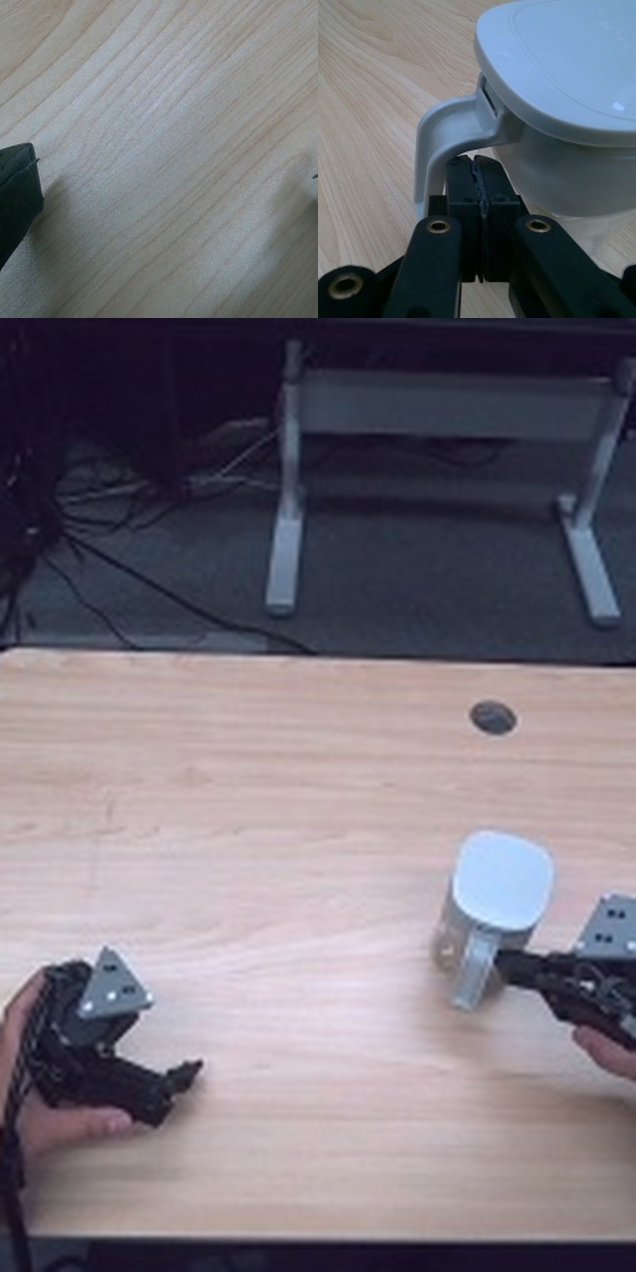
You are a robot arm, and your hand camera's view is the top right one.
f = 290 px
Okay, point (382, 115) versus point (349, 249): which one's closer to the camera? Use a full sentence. Comparing point (382, 115) and point (349, 249), the smaller distance from the camera belongs to point (349, 249).
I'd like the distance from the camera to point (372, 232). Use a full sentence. The scene depth at point (372, 232) is 16.7 cm.
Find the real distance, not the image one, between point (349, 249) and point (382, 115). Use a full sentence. The direct distance between point (349, 249) and point (382, 115) works out to 11.1 cm.
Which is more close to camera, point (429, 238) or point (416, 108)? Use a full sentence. Comparing point (429, 238) and point (416, 108), the smaller distance from the camera belongs to point (429, 238).
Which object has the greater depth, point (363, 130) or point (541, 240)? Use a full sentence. In terms of distance to the camera, between point (363, 130) and point (541, 240) the larger belongs to point (363, 130).
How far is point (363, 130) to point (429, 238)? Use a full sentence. The actual distance between point (363, 130) and point (429, 238) is close to 17.2 cm.
